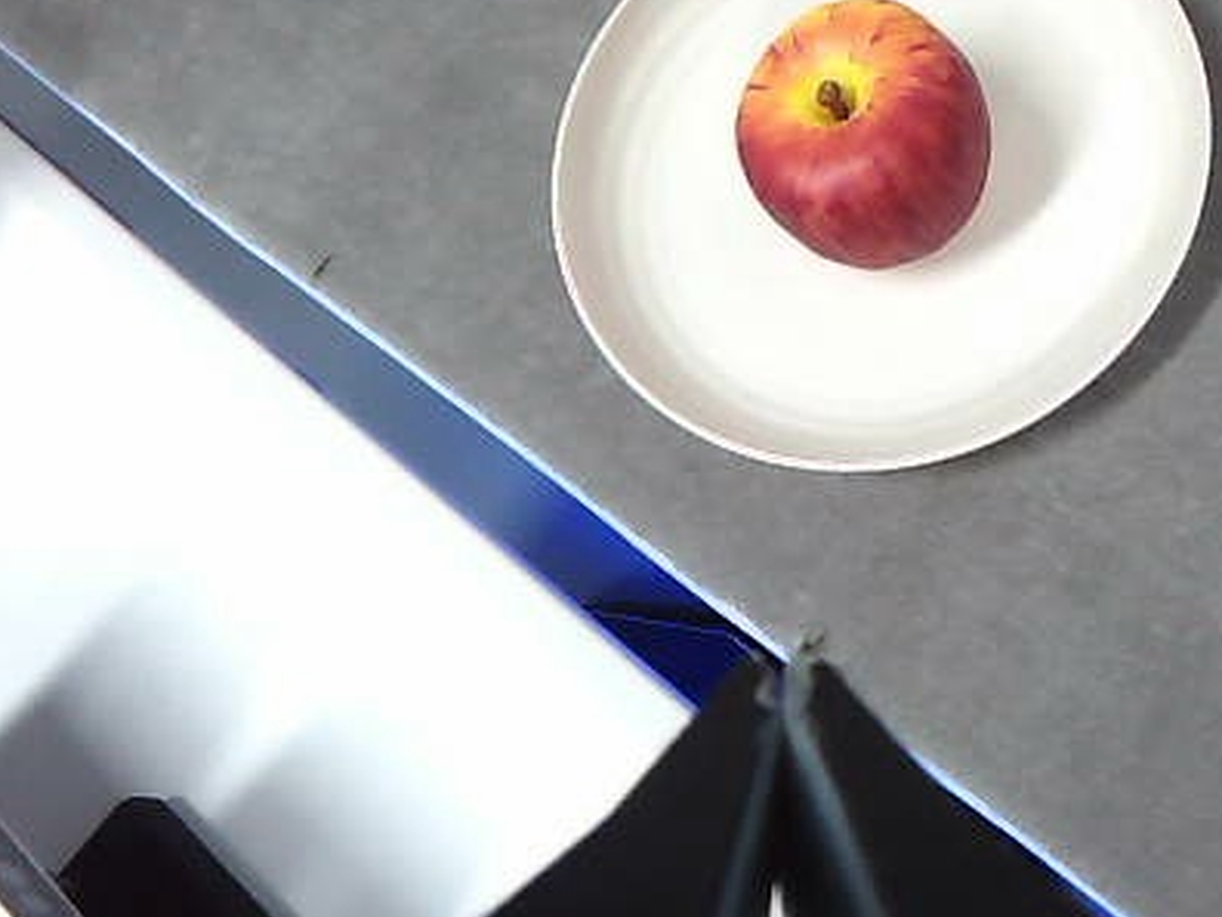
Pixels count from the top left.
bigger irl out of the plate at (797, 359) and the apple: the plate
the way the apple has to move sideways to be horizontally centred in the shot: left.
In image terms, the vertical direction the apple must move to reach the plate at (797, 359) is down.
to get centred horizontally in the frame, the plate at (797, 359) needs to go left.
